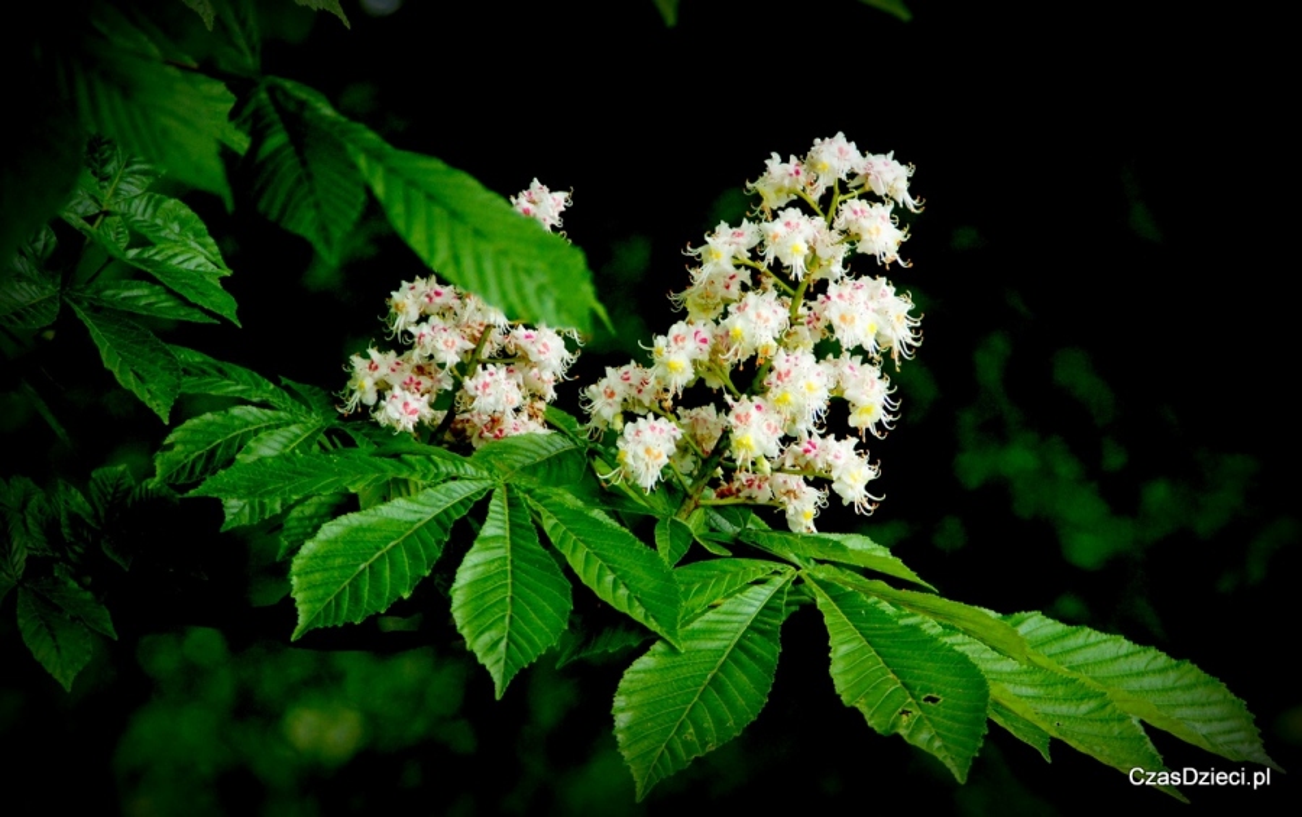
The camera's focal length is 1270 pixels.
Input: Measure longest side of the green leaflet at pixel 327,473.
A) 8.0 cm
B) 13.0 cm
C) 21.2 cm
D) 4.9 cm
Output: B
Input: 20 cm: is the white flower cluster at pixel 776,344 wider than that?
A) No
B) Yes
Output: A
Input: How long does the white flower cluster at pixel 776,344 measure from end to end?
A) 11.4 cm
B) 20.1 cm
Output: B
